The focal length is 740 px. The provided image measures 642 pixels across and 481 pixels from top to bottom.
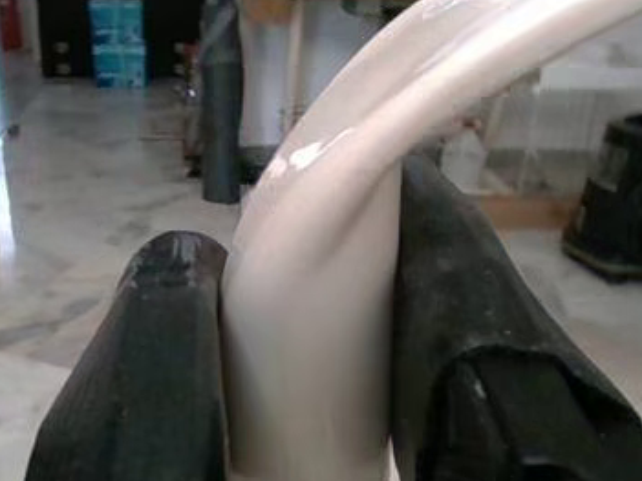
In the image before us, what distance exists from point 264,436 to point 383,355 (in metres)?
0.016

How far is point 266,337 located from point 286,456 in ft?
0.050

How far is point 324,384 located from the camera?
76mm

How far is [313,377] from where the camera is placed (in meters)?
0.076

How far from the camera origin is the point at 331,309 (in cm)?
7.3

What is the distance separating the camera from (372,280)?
0.074 metres

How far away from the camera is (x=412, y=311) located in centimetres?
7.2

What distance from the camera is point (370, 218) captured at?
0.073m

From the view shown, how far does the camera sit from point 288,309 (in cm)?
7.2

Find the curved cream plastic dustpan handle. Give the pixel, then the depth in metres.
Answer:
[364,273], 0.073 metres

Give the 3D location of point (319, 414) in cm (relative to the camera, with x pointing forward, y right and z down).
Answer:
(7.8, 0.0, 1.8)

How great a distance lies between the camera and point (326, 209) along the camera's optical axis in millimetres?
70

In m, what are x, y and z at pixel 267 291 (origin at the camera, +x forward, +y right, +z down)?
(0.072, -0.005, 0.005)
